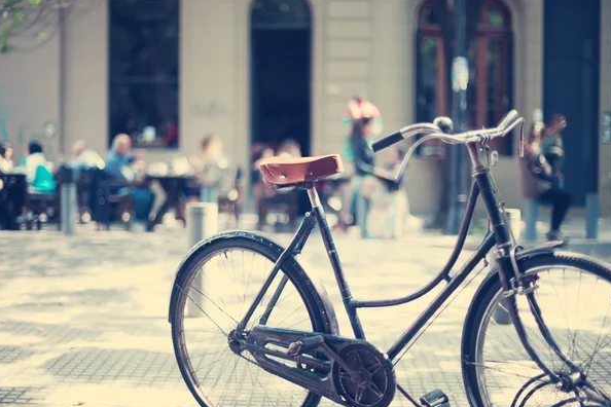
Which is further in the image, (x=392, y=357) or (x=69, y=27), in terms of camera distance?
(x=69, y=27)

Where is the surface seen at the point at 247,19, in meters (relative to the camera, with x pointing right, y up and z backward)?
(-1.01, 3.22, -18.03)

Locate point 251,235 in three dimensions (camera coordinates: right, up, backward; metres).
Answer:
(-0.23, -0.14, -4.39)

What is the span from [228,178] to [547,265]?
11.5 m

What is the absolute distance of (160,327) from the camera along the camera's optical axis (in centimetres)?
704

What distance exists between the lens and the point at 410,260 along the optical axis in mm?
10766

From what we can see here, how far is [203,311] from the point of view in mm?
4762

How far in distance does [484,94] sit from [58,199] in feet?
26.0

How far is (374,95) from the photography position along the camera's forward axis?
1791cm

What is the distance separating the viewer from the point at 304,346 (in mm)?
4215

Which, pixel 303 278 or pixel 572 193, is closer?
pixel 303 278

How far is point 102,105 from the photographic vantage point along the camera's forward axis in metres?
18.3

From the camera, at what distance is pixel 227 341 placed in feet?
14.8

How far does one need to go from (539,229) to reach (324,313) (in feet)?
36.5

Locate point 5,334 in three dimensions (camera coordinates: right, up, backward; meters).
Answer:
(-1.95, -0.85, -6.72)

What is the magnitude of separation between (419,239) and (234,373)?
834cm

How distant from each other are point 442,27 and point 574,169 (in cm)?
530

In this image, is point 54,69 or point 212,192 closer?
point 212,192

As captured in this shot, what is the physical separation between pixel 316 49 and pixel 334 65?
45cm

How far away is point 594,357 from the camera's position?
3.83 meters

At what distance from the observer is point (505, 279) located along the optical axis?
3824mm

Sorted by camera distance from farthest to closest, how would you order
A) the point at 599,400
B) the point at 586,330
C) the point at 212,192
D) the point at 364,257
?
the point at 212,192, the point at 364,257, the point at 586,330, the point at 599,400

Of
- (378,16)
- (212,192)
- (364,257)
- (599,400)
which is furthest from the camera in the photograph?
(378,16)
